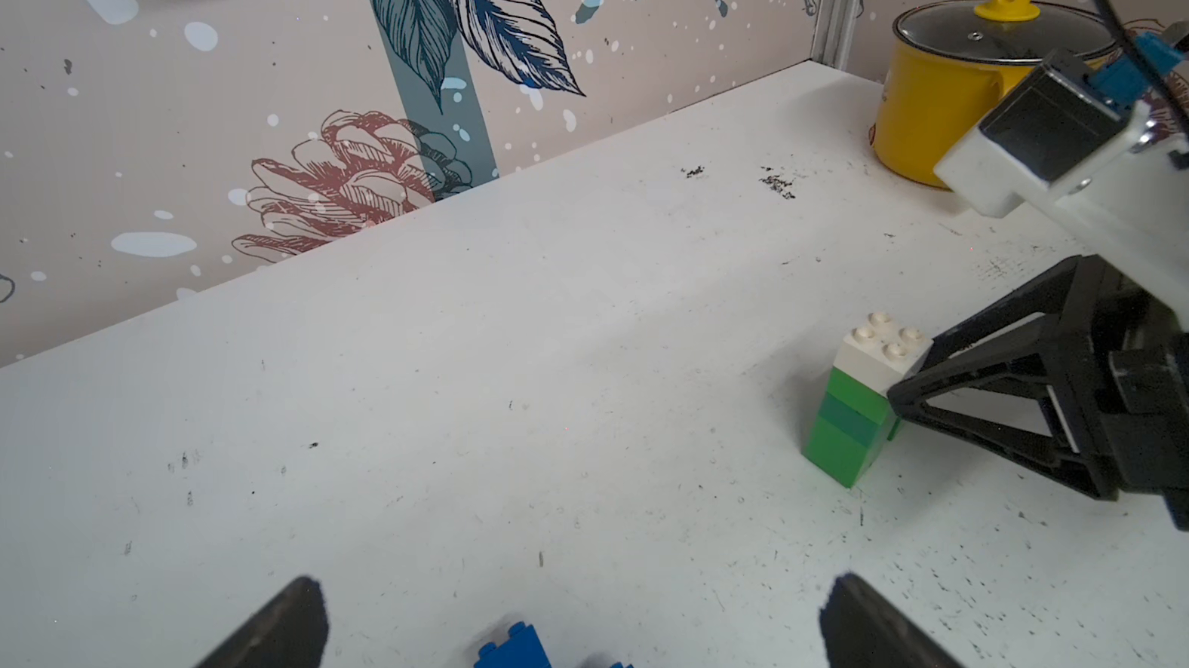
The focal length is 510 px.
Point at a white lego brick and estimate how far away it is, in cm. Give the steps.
Location: (884, 349)
Edges: (862, 383), (898, 324)
Apparent size = sqrt((898 - 862)^2 + (383 - 324)^2) = 69 px
Actual size: about 3.5 cm
Distance from the camera = focal length * actual size / apparent size = 510 * 3.5 / 69 = 25.9 cm
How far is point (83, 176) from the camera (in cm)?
46.2
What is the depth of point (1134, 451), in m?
0.179
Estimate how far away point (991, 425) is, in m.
0.225
